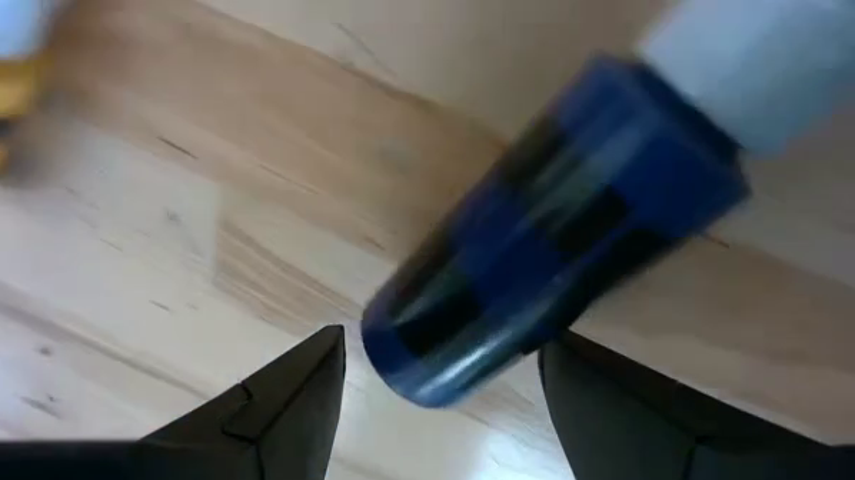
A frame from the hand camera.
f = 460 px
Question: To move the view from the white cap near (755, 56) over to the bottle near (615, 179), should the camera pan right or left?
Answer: left

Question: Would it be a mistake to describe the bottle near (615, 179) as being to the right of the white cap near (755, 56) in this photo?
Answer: yes

